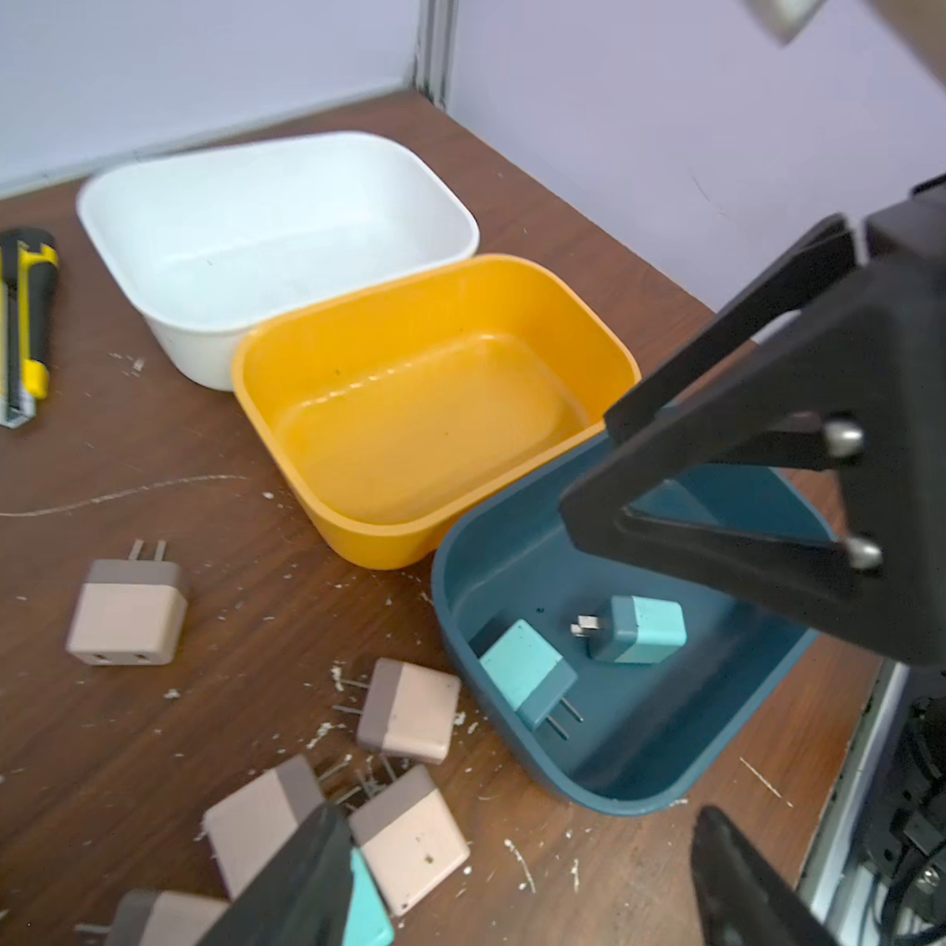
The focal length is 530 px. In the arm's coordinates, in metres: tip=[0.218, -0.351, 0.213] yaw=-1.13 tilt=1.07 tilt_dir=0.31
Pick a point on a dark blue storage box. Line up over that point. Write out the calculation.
Dark blue storage box: at (664, 714)
Going straight down, the gripper lands at: (421, 860)
Error right in the picture ≈ 0.140 m
Error up in the picture ≈ 0.071 m
Picture right, in the arm's axes = (cos(yaw), sin(yaw)) = (cos(-1.13), sin(-1.13)) = (0.427, -0.904)
Picture up, in the arm's axes = (-sin(yaw), cos(yaw)) = (0.904, 0.427)
Move = error right × picture right + error up × picture up = 0.140 × (0.427, -0.904) + 0.071 × (0.904, 0.427) = (0.124, -0.096) m
Goal = tip + move = (0.218, -0.351) + (0.124, -0.096) = (0.342, -0.447) m
Distance to move = √(0.124² + (-0.096)²) = 0.157 m
Lined up before moving (within 0.02 m)? 0.157 ≥ 0.02, so no
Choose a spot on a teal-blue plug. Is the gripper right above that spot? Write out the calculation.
Teal-blue plug: at (633, 632)
Going straight down, the gripper lands at: (421, 860)
Error right in the picture ≈ 0.104 m
Error up in the picture ≈ 0.098 m
Picture right, in the arm's axes = (cos(yaw), sin(yaw)) = (cos(-1.13), sin(-1.13)) = (0.427, -0.904)
Picture up, in the arm's axes = (-sin(yaw), cos(yaw)) = (0.904, 0.427)
Move = error right × picture right + error up × picture up = 0.104 × (0.427, -0.904) + 0.098 × (0.904, 0.427) = (0.133, -0.052) m
Goal = tip + move = (0.218, -0.351) + (0.133, -0.052) = (0.351, -0.403) m
Distance to move = √(0.133² + (-0.052)²) = 0.143 m
Lined up (within 0.02 m)? 0.143 ≥ 0.02, so no
